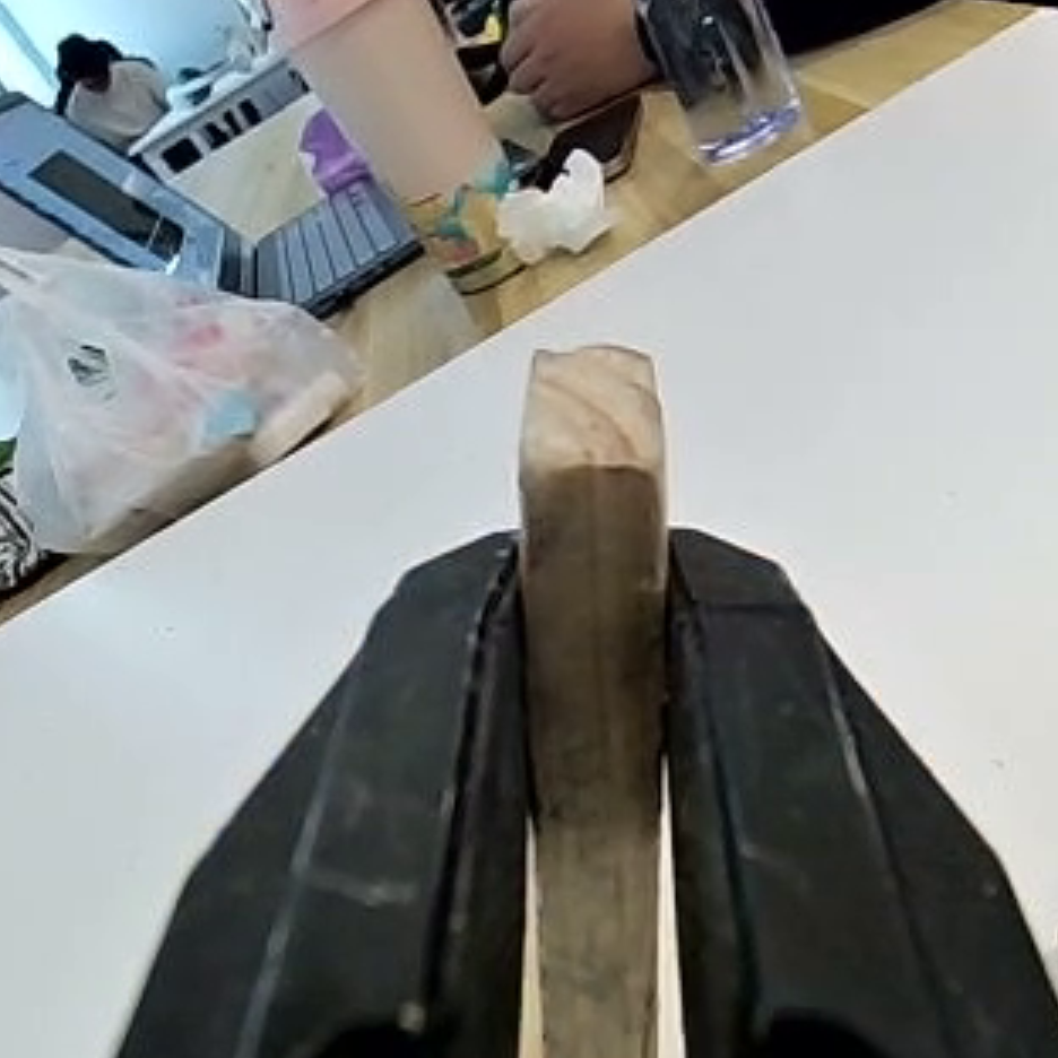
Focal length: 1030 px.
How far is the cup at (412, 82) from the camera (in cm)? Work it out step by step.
True size ≈ 7.3 cm
Opposite edges: (345, 130), (453, 54)
Size in the image = √((453 - 345)² + (130 - 54)²) = 132 px
Distance from the camera = focal length × true size / size in the image = 1030 × 7.3 / 132 = 57.0 cm
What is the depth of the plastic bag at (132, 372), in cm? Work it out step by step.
True size ≈ 16.0 cm
Opposite edges: (26, 401), (321, 323)
Size in the image = √((321 - 26)² + (401 - 323)²) = 305 px
Distance from the camera = focal length × true size / size in the image = 1030 × 16.0 / 305 = 54.0 cm
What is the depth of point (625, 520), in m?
0.082
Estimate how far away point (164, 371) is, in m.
0.536
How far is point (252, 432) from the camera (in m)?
0.536
